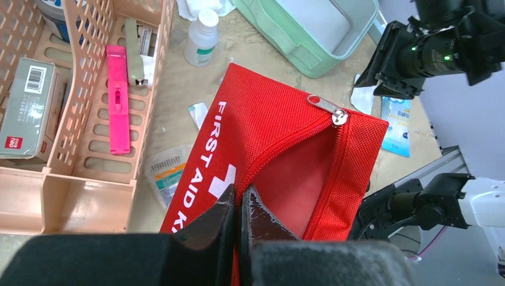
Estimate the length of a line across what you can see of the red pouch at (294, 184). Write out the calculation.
Physical span ≈ 12.6 cm
Edge pixels: (193, 146), (357, 208)
Span in pixels = √((357 − 193)² + (208 − 146)²) = 175 px
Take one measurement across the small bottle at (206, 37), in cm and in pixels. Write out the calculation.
Physical span ≈ 4.3 cm
Edge pixels: (188, 34), (218, 40)
Span in pixels = √((218 − 188)² + (40 − 34)²) = 31 px
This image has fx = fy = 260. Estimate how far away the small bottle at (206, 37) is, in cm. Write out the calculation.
Depth = focal length × physical span ÷ span in pixels = 260 × 4.3 ÷ 31 = 36.1 cm
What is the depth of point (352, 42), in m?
0.489
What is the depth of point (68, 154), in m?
0.301
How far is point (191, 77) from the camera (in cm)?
42.4
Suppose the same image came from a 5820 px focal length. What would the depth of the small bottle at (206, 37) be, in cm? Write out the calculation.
Depth = focal length × physical span ÷ span in pixels = 5820 × 4.3 ÷ 31 = 807.3 cm
